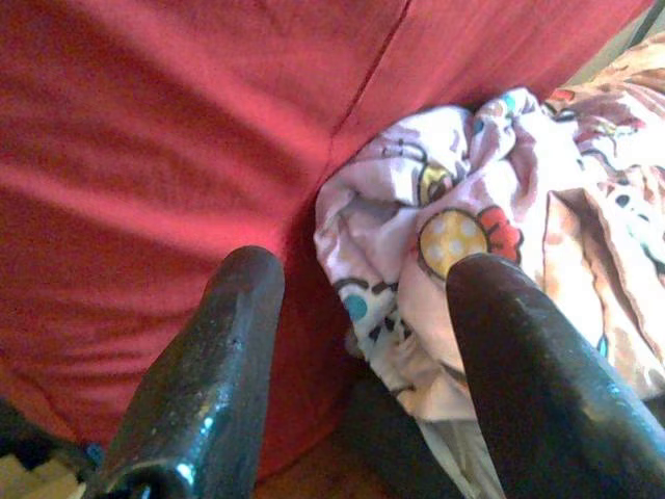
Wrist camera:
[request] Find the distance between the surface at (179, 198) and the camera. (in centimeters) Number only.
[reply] 23.9
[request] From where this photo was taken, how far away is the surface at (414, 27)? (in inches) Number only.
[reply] 10.2
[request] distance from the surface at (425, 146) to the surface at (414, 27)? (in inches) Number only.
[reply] 6.2
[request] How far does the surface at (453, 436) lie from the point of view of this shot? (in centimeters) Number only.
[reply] 43.0
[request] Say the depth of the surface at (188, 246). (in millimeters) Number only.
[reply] 277
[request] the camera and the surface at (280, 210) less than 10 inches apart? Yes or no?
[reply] no
